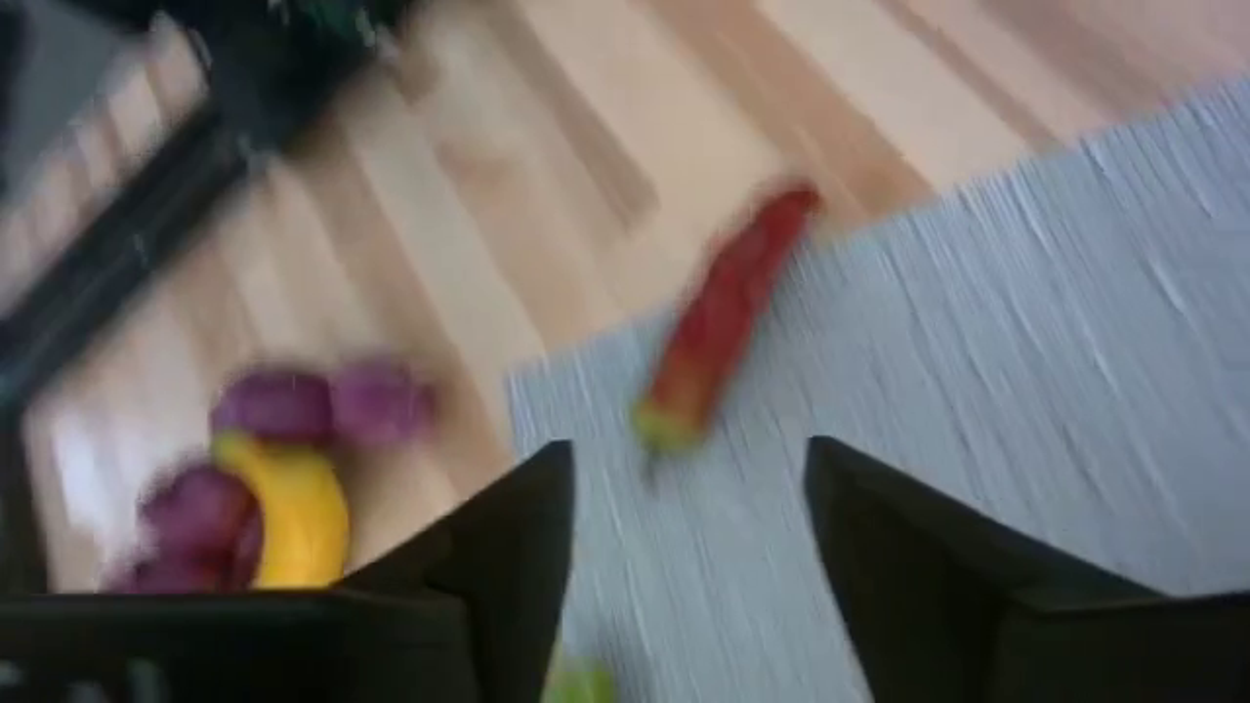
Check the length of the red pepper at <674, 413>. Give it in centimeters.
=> Around 12.2 cm, longest side.
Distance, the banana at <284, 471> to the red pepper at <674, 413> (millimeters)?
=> That's roughly 184 mm.
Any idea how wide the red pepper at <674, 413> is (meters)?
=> Somewhere near 0.026 m.
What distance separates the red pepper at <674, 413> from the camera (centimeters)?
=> Roughly 25.1 cm.
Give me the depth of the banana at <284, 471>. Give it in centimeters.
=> 29.0 cm.
